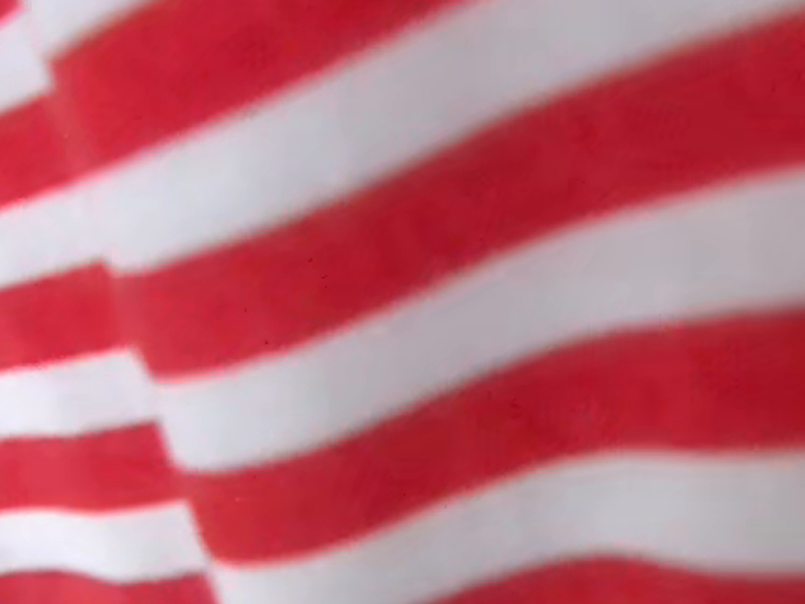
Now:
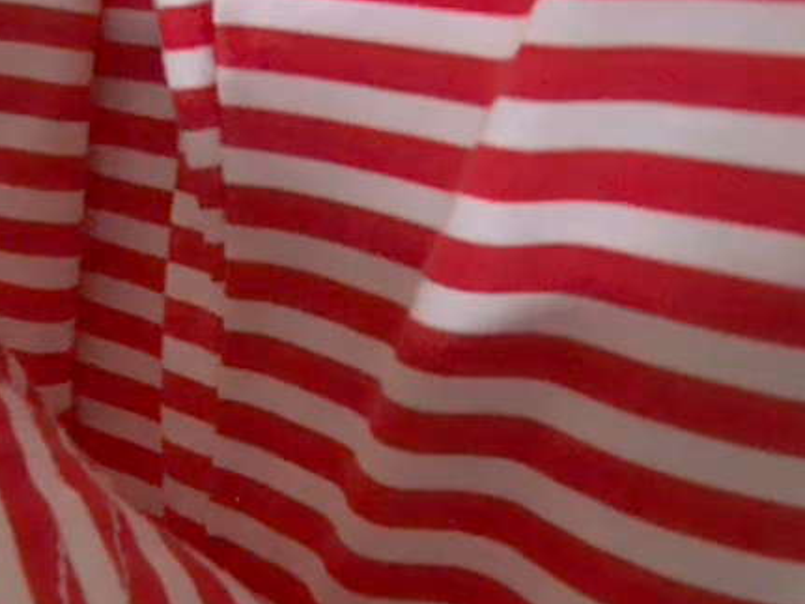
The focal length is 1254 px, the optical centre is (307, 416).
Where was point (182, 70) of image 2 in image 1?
out of view
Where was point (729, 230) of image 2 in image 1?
out of view
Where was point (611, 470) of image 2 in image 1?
out of view
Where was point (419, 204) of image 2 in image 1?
out of view
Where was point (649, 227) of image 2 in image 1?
out of view
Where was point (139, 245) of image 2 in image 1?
out of view
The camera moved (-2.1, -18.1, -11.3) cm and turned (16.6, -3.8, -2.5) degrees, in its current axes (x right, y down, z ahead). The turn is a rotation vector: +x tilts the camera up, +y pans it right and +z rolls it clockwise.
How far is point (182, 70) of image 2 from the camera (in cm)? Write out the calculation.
In image 1: out of view, so can't triangulate
Depth ≈ 16.5 cm
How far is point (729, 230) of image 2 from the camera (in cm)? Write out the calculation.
In image 1: out of view, so can't triangulate
Depth ≈ 11.6 cm
